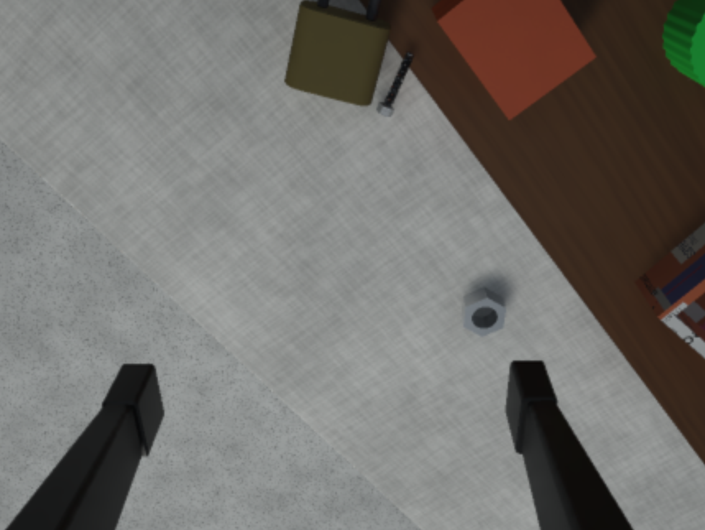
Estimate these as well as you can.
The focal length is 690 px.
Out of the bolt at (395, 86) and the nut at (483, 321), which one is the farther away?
nut
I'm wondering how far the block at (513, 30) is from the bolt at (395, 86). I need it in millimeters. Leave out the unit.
55
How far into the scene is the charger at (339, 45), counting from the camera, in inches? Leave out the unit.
10.2
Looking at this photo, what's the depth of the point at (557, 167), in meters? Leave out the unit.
0.298
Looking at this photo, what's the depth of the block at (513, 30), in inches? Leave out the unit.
9.5
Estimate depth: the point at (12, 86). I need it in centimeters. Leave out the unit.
28.9
